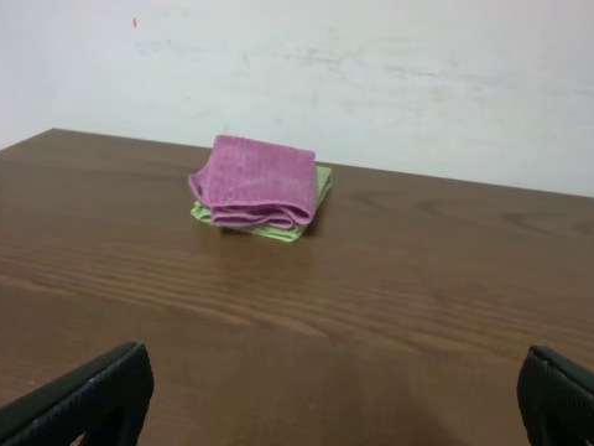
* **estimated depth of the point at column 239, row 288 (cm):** 37.3
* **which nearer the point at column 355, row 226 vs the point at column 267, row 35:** point at column 355, row 226
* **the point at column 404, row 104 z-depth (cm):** 59.3
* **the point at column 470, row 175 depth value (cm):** 61.1
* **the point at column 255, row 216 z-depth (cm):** 42.5
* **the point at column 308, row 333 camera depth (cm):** 32.6
